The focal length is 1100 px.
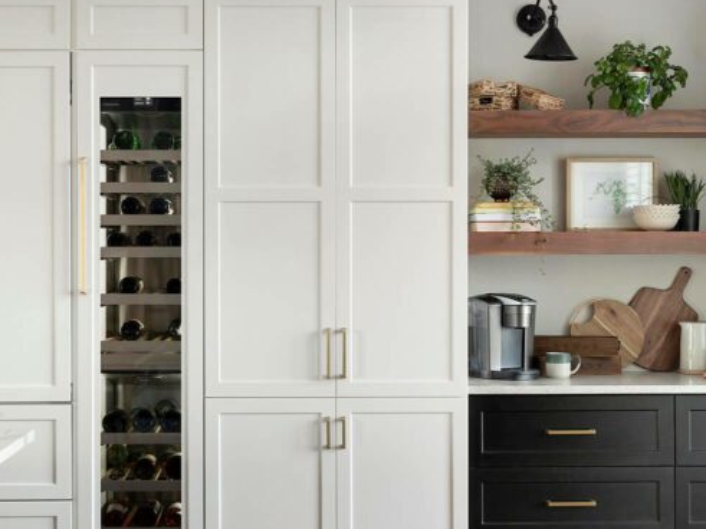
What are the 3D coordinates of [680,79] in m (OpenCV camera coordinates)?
(1.21, -0.68, 4.13)

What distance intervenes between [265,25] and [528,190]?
123 cm

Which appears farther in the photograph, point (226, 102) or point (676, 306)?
point (676, 306)

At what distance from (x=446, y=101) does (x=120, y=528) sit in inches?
72.0

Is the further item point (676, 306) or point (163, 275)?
point (676, 306)

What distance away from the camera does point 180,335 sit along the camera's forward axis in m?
3.69

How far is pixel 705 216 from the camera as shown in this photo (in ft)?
14.4

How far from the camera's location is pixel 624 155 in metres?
4.34

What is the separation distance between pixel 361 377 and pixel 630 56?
1564 millimetres

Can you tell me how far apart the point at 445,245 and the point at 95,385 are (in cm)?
128

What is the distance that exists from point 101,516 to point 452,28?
2048mm

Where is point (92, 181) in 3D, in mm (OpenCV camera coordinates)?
(-878, -279, 3662)

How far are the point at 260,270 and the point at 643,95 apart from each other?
1551mm

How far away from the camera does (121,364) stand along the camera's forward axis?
3695 millimetres

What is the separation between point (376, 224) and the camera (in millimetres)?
3709

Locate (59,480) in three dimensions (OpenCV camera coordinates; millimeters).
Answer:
(-999, 737, 3684)

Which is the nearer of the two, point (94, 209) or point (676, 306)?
point (94, 209)

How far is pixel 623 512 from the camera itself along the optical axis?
3.82 metres

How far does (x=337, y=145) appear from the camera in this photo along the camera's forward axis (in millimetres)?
3698

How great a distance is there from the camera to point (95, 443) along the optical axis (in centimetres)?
369

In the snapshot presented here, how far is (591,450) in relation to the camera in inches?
150
